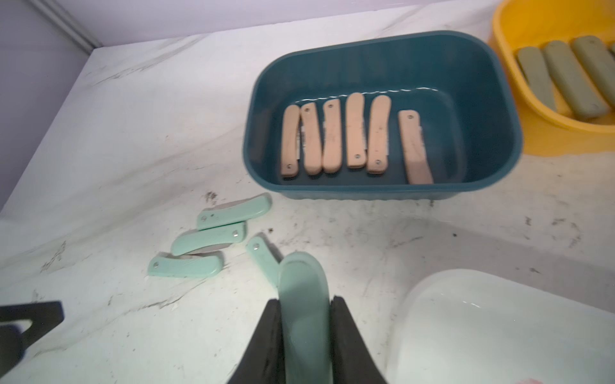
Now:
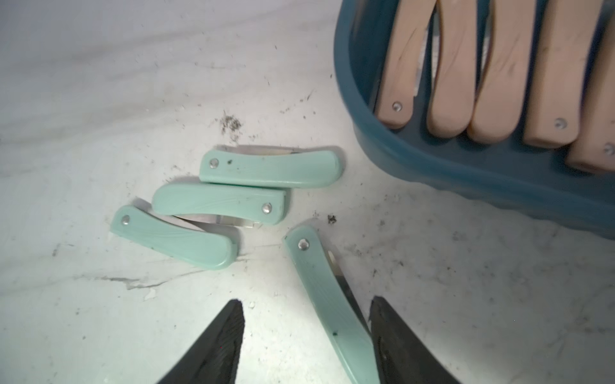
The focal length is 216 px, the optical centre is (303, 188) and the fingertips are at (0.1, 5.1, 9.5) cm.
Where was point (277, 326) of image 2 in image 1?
[250, 298]
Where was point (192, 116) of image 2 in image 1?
[189, 197]
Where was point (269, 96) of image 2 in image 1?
[229, 176]
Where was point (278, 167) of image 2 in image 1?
[238, 211]
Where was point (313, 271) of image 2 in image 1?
[262, 259]
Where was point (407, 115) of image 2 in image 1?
[295, 169]
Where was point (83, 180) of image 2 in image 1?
[124, 252]
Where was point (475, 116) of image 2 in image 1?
[323, 162]
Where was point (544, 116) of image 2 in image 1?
[350, 155]
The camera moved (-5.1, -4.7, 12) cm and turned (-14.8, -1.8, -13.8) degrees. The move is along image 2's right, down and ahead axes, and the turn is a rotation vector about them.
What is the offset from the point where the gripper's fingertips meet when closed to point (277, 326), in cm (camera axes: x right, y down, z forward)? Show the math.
Same point in image 1: (250, 298)
Lens distortion: small
Without the rotation = (250, 298) rotated by (14.8, 1.8, 13.8) degrees = (245, 221)
Disparity in y = 221 - 326 = -105 px
Pixels from centre = 221 - 188 = 33 px
Depth = (focal length * move down - pixels from centre * move ahead) / disparity = (216 * (-4.7) - 33 * 12) / (-105) = (-1015.2 - 396) / (-105) = -1411.2 / (-105) = 13.4 cm
Right of the camera ≈ -1.6 cm
Down from the camera ≈ 8.0 cm
From the fingertips = (right, down, depth) - fingertips = (-1.6, 8.0, 13.4) - (0.1, 5.1, 9.5) = (-1.7, 2.9, 3.9) cm
Would closing now pinch that exact spot? no
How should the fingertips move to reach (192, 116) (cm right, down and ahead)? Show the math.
Same point in image 1: (189, 197)
Lens distortion: small
Without the rotation = (189, 197) rotated by (14.8, 1.8, 13.8) degrees = (201, 114)
Disparity in x = 201 - 192 = 9 px, too small to triangulate
Depth by eye ≈ 16.6 cm
Right of the camera ≈ -8.5 cm
Down from the camera ≈ -5.1 cm
From the fingertips = (right, down, depth) - fingertips = (-8.5, -5.1, 16.6) - (0.1, 5.1, 9.5) = (-8.6, -10.2, 7.1) cm
Would closing now pinch that exact spot? no
